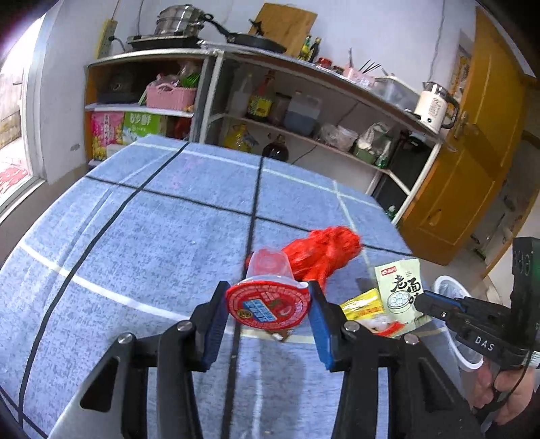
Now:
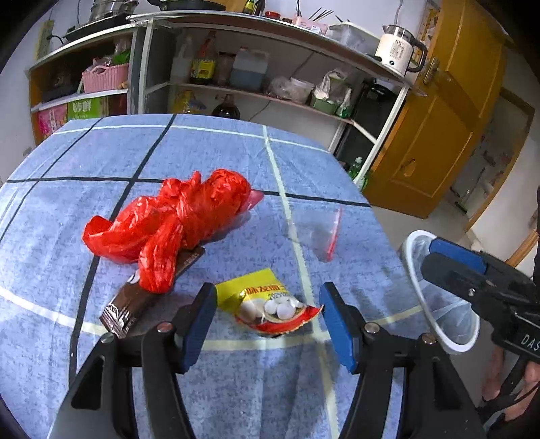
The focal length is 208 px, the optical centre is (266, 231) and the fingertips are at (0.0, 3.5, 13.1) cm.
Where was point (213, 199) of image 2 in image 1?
[344, 248]
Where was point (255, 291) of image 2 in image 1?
[363, 312]
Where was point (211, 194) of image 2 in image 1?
[343, 244]
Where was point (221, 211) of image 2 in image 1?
[346, 257]
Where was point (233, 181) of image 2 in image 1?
[354, 237]
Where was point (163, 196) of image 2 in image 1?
[317, 241]
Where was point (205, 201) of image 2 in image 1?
[339, 248]
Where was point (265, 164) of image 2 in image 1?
[344, 218]
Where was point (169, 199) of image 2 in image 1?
[321, 244]
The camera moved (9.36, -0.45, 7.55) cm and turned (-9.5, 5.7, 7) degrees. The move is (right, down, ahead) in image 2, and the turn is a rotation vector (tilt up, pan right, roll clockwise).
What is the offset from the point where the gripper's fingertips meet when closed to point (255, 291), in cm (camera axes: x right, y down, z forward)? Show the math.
In image 1: (363, 312)
Lens distortion: too large to triangulate
Depth by eye ~ 11.7 cm
Right of the camera = (x - centre x) * depth / focal length = (255 - 266) * 11.7 / 208 = -0.6 cm
Down from the camera = (y - centre y) * depth / focal length = (291 - 231) * 11.7 / 208 = 3.4 cm
Offset = (right, down, depth) - fingertips = (-0.6, 3.4, 11.7) - (0.0, 3.5, 13.1) = (-0.6, -0.1, -1.4) cm
If I closed now, would that point be between the fingertips? yes
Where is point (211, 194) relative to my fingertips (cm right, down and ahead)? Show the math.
In image 1: (343, 244)
Lens distortion: small
Corrected for the turn = (343, 244) rotated by (9.5, -5.7, -7) degrees = (320, 202)
Disparity in x = 320 - 211 = 109 px
Pixels from centre = 320 - 266 = 54 px
Depth = (focal length * move right - pixels from centre * move ahead) / disparity = (208 * 9.36 - 54 * 7.55) / 109 = (1946.88 - 407.7) / 109 = 1539.18 / 109 = 14.1 cm
Right of the camera ~ -3.9 cm
Down from the camera ~ -2.7 cm
Offset = (right, down, depth) - fingertips = (-3.9, -2.7, 14.1) - (0.0, 3.5, 13.1) = (-3.9, -6.2, 1.0) cm
If I closed now, would that point be between the fingertips? no
